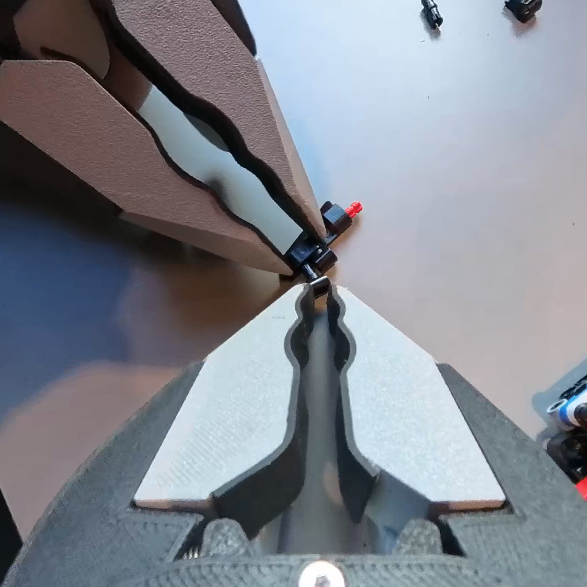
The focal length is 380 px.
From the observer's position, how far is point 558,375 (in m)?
0.129

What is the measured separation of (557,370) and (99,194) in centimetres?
16.4

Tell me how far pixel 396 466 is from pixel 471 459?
0.58 inches

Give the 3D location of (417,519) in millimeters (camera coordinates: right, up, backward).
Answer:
(20, -36, -56)

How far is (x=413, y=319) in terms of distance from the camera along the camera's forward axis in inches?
5.74

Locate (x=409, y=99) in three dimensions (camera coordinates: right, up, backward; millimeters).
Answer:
(54, 88, -178)

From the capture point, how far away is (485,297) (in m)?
0.143

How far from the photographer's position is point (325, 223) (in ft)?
0.528

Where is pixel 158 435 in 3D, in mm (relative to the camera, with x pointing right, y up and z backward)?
(-27, -29, -76)

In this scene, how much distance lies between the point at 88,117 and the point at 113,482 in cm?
9.9

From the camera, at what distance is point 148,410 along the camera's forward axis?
8.2cm

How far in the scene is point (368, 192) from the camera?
0.167 metres

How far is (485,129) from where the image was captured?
16.6 centimetres

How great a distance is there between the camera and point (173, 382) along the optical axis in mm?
90

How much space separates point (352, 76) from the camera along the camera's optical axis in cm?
18.8
